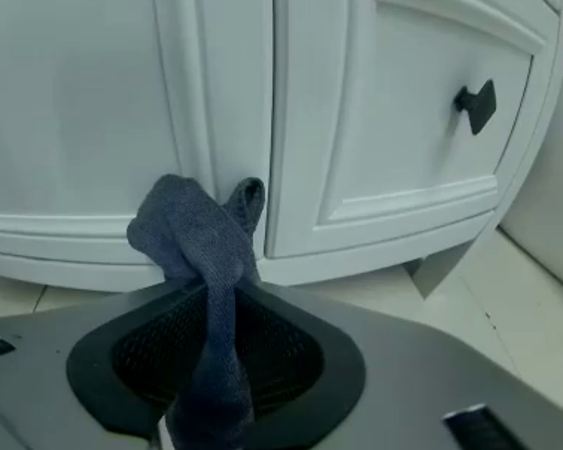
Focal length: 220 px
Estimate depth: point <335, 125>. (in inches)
4 inches.
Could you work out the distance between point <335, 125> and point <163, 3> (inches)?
4 inches.
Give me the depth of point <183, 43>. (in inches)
3 inches.
